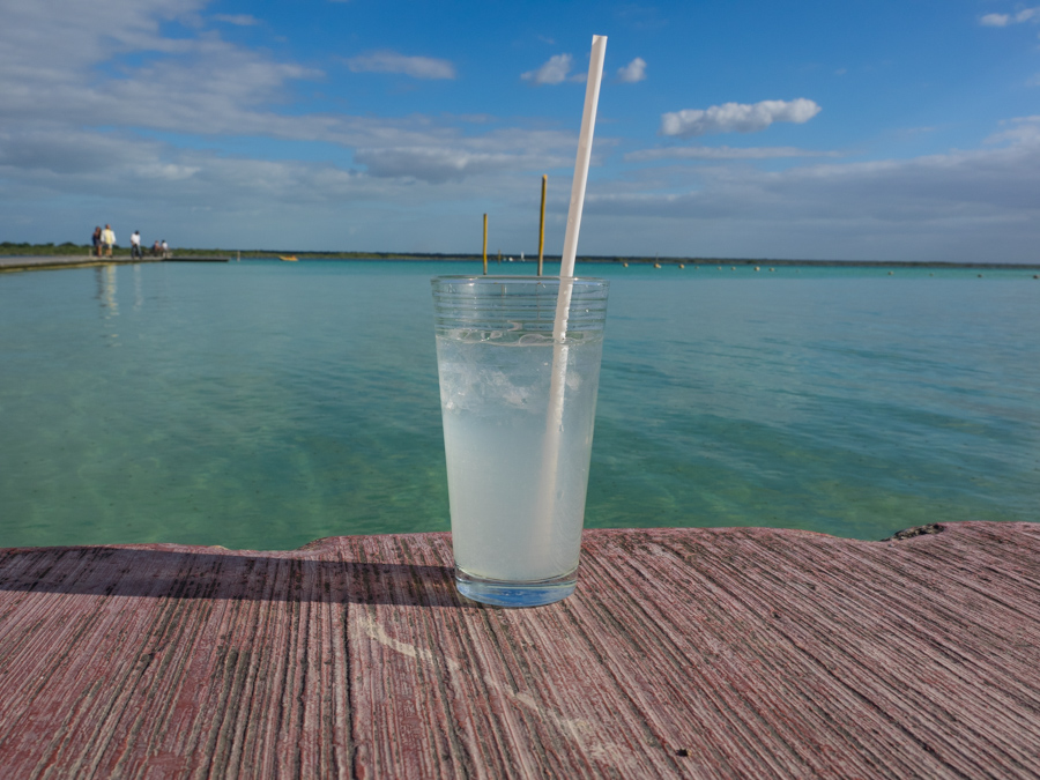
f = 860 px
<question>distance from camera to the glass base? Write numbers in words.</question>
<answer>thirty-nine centimetres</answer>
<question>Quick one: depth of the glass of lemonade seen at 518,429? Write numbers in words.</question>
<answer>forty centimetres</answer>
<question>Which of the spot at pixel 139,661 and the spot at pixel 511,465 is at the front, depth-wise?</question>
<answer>the spot at pixel 139,661</answer>
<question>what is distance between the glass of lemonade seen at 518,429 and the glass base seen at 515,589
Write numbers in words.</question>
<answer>seven centimetres</answer>
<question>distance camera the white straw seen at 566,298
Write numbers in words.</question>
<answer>thirty-nine centimetres</answer>
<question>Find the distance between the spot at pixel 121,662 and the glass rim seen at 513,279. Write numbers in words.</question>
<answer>twenty-three centimetres</answer>
